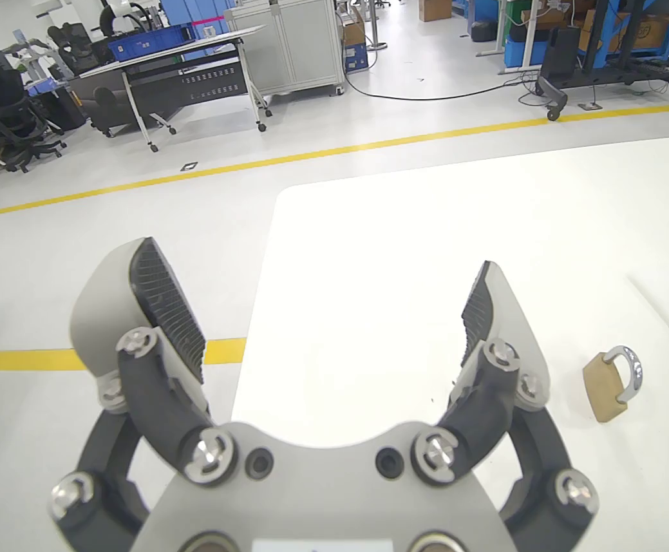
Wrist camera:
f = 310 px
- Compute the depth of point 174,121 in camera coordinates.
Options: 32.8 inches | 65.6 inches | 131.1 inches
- 131.1 inches
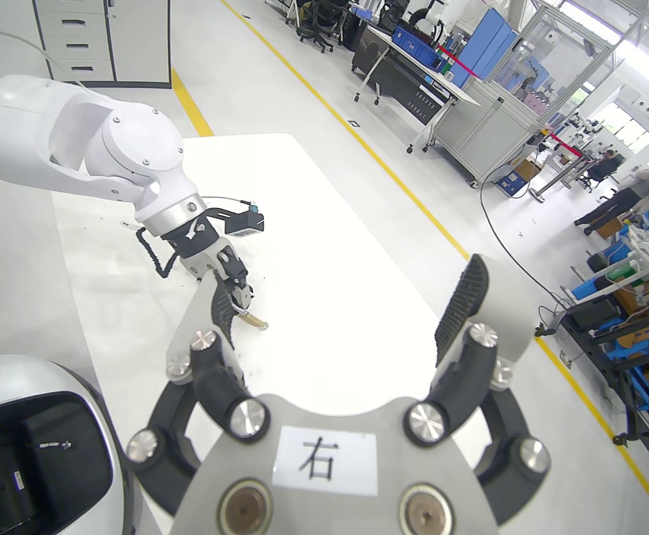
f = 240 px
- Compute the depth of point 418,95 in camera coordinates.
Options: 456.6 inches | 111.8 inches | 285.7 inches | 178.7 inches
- 111.8 inches
